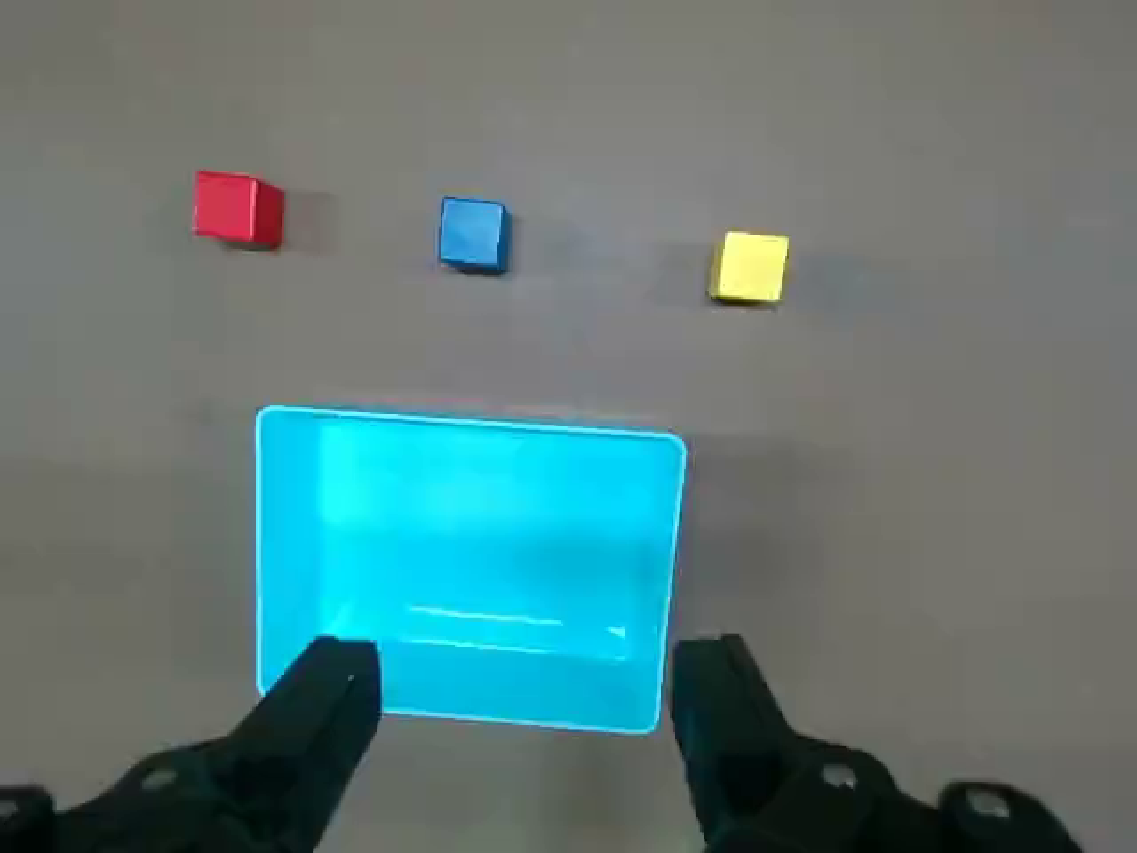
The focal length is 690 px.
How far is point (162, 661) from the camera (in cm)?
65.1
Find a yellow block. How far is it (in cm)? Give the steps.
Position in the image: (748, 274)
Edge pixels: (715, 263), (784, 271)
Size in pixels = √((784 − 715)² + (271 − 263)²) = 69 px
Physical size ≈ 5.3 cm
Depth = focal length × physical size ÷ size in pixels = 690 × 5.3 ÷ 69 = 53.0 cm
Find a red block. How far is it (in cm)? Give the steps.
Position in the image: (238, 208)
Edge pixels: (234, 241), (244, 174)
Size in pixels = √((244 − 234)² + (241 − 174)²) = 68 px
Physical size ≈ 5.2 cm
Depth = focal length × physical size ÷ size in pixels = 690 × 5.2 ÷ 68 = 52.8 cm
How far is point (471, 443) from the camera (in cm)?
60.5
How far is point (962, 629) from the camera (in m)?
0.620
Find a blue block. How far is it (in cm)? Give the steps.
Position in the image: (475, 226)
Edge pixels: (471, 270), (477, 199)
Size in pixels = √((477 − 471)² + (270 − 199)²) = 71 px
Physical size ≈ 5.4 cm
Depth = focal length × physical size ÷ size in pixels = 690 × 5.4 ÷ 71 = 52.5 cm
